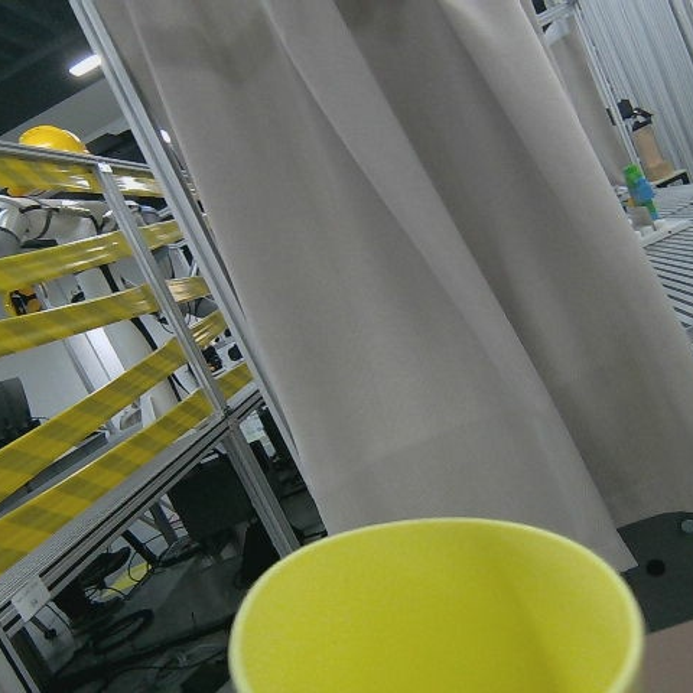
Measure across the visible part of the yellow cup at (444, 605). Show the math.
Real size ≈ 7.6 cm
Opposite edges: (241, 605), (635, 605)
Size in pixels = 635 − 241 = 394 px
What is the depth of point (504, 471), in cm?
88.8
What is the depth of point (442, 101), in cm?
83.7
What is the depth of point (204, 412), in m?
2.102
